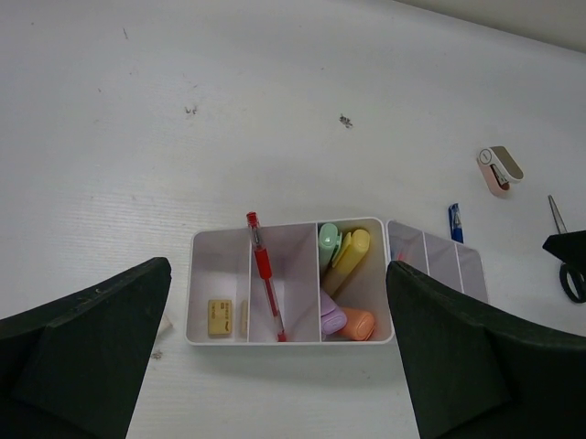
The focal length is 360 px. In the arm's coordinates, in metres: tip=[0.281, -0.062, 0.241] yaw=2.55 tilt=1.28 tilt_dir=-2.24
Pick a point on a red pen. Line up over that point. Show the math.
Red pen: at (264, 262)
Where the gripper would land: (225, 324)
Offset right in the picture ≈ 0.021 m
Offset up in the picture ≈ 0.043 m
Picture right, in the arm's axes = (cos(yaw), sin(yaw)) = (cos(2.55), sin(2.55)) = (-0.830, 0.558)
Picture up, in the arm's axes = (-sin(yaw), cos(yaw)) = (-0.558, -0.830)
Move = offset right · picture right + offset up · picture up = 0.021 · (-0.830, 0.558) + 0.043 · (-0.558, -0.830) = (-0.041, -0.024) m
Goal = tip + move = (0.281, -0.062) + (-0.041, -0.024) = (0.240, -0.086) m
Length of the move = √((-0.041)² + (-0.024)²) = 0.048 m
Lined up already (within 0.02 m)? 0.048 ≥ 0.02, so no
